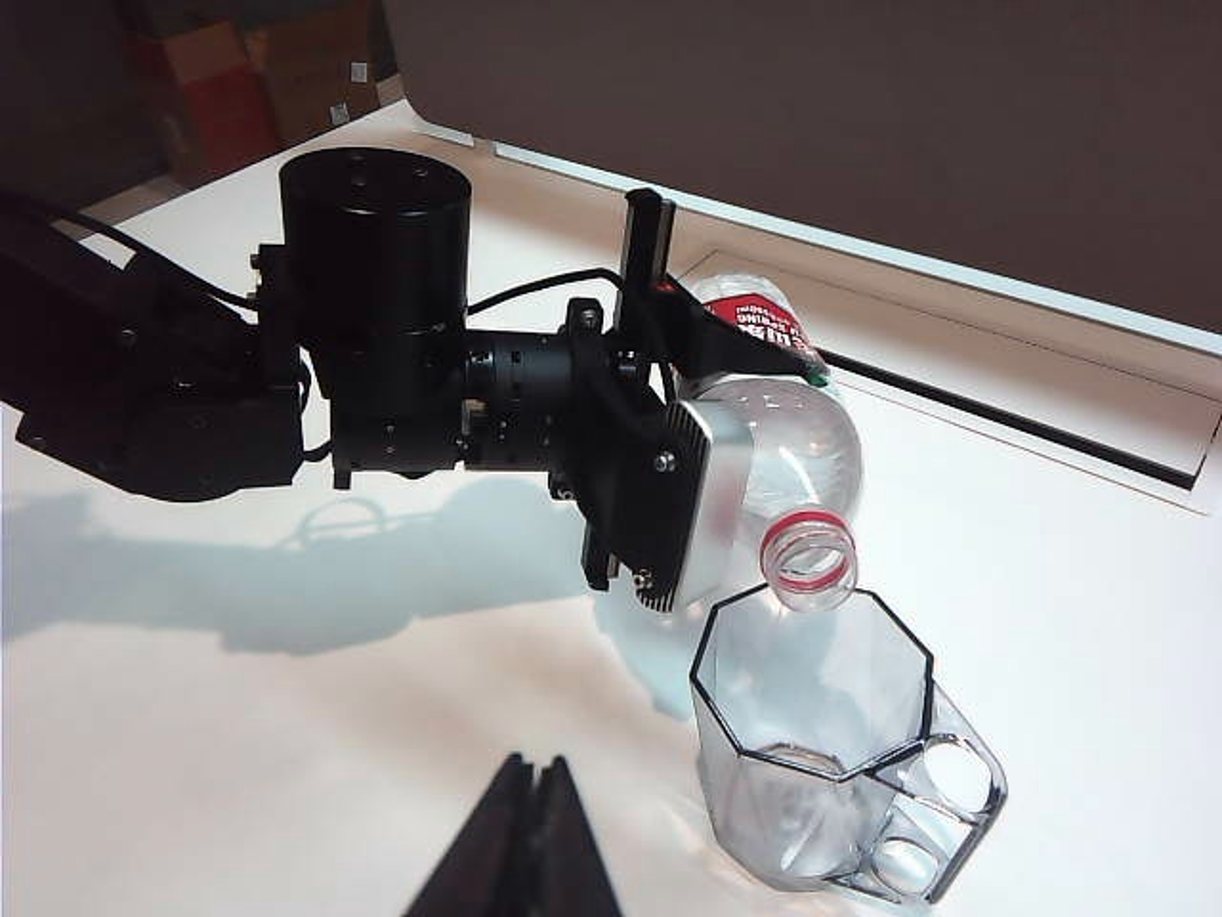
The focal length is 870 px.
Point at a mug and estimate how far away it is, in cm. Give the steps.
Position in the image: (846, 774)
Edge pixels: (700, 736), (989, 753)
Span in pixels = sqrt((989 - 700)^2 + (753 - 736)^2) = 289 px
True span: about 9.5 cm
Depth = focal length * true span / span in pixels = 870 * 9.5 / 289 = 28.6 cm
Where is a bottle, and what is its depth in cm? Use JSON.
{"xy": [804, 486], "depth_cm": 30.1}
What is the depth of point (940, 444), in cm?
53.2
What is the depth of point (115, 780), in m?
0.394
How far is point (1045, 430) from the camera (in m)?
0.535
